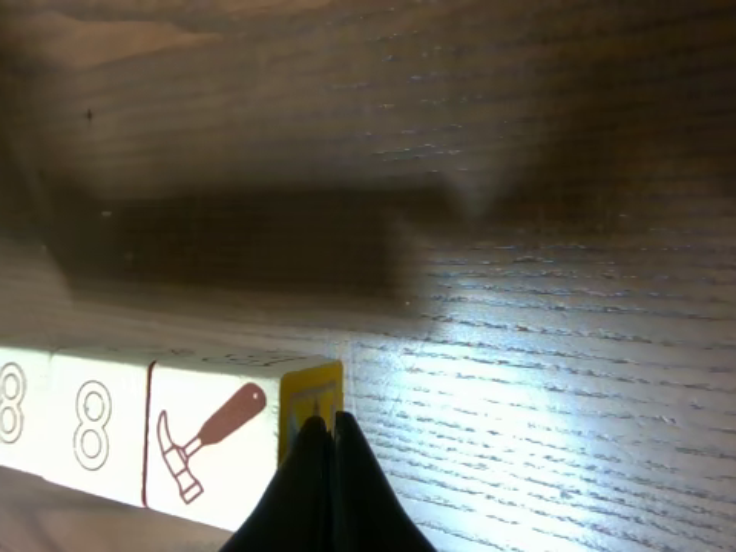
Please determine how far apart the spot at pixel 580,220 and the spot at pixel 318,141 are. (in cm) Roughly is fine. Format: JSON
Answer:
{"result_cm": 7}
How far apart, point to point, are the spot at pixel 676,204 and the spot at pixel 218,140, in cm? Roughly is fine. Format: JSON
Answer:
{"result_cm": 12}
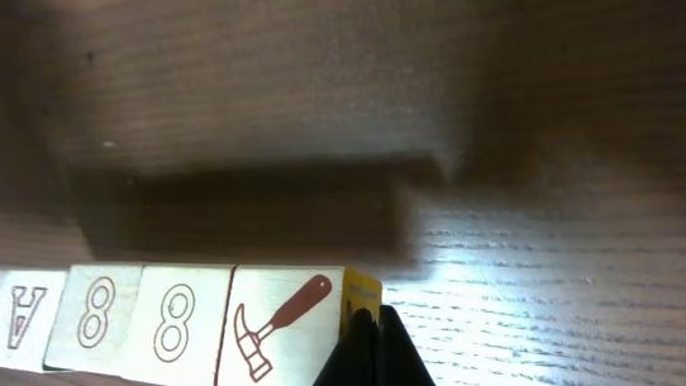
Please determine how far apart the spot at pixel 13,285 and the spot at pixel 413,228 are. (in cm) Roughly is fine. Format: JSON
Answer:
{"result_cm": 14}
How far apart, point to point, are the spot at pixel 579,3 and the spot at pixel 518,98, in cm? Roughly is fine. Format: JSON
Answer:
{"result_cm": 3}
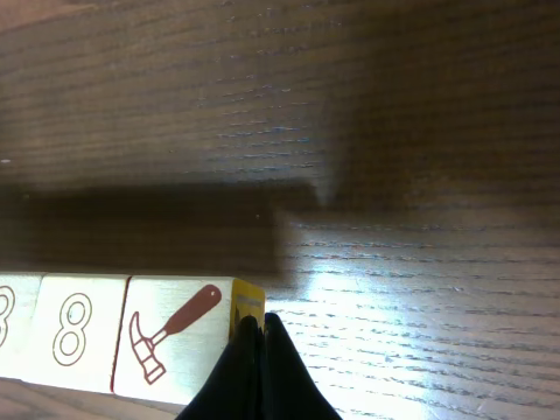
Please determine how far apart the spot at pixel 37,153 and the spot at pixel 559,132 are. (in cm) Roughly is fine. Format: JSON
Answer:
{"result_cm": 18}
How far apart, point to point, are the spot at pixel 442,266 and the spot at pixel 142,51, in cm? Roughly is fine. Format: JSON
Answer:
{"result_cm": 12}
